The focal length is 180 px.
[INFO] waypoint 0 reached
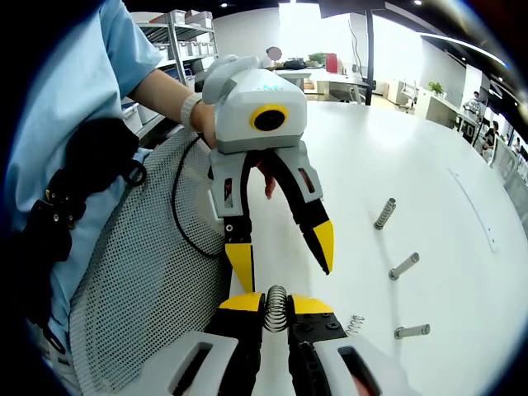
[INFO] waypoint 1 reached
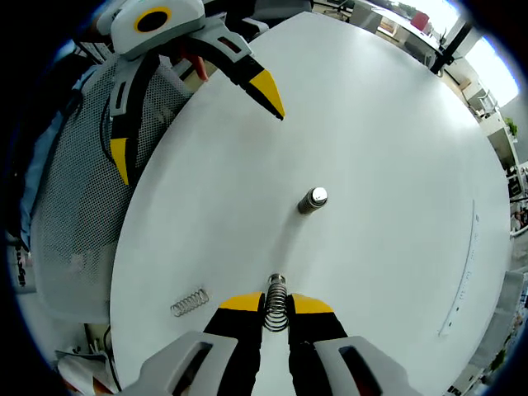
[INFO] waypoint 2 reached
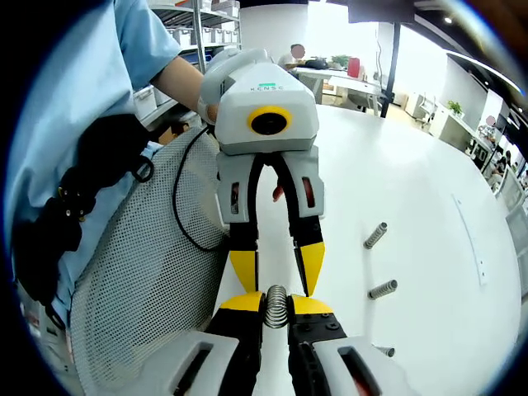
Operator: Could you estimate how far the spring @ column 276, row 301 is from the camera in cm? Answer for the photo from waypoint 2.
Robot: Close to 10.2 cm.
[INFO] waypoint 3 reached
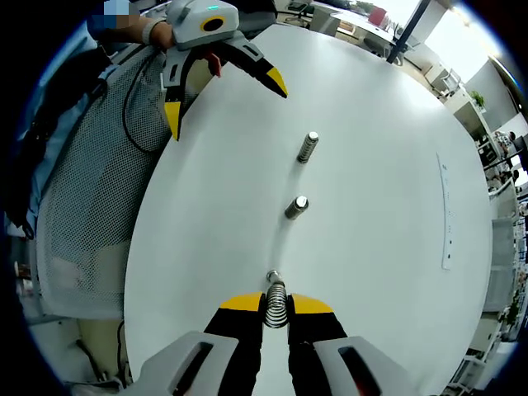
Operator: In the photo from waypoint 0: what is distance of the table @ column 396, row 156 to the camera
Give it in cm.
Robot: It's 34.4 cm away.
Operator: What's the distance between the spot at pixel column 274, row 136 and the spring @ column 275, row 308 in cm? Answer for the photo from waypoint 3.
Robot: 22.8 cm or so.
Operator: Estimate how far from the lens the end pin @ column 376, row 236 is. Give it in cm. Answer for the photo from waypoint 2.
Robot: The end pin @ column 376, row 236 sits about 21.8 cm away.
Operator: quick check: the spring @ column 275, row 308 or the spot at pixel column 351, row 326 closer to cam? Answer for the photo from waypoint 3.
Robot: It's the spring @ column 275, row 308.
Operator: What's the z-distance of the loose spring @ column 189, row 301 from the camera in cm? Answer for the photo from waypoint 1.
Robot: I'd say 16.7 cm.
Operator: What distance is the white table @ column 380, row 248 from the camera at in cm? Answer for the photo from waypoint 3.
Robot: 22.2 cm.
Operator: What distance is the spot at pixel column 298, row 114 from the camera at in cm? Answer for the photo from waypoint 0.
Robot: Roughly 11.5 cm from the viewpoint.
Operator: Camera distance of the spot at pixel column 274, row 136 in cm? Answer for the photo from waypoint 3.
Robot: 24.7 cm, roughly.
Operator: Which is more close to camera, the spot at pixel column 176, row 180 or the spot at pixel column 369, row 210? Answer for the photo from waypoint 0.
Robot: The closer one is the spot at pixel column 176, row 180.
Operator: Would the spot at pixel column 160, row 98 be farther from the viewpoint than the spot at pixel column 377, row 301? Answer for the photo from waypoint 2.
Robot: yes
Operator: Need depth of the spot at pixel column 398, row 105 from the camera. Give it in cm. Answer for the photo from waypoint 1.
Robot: That's 20.7 cm.
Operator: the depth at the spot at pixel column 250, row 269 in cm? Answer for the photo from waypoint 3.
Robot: Its depth is about 20.5 cm.
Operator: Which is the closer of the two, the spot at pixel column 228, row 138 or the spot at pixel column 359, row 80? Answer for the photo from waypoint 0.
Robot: I'd say the spot at pixel column 228, row 138.
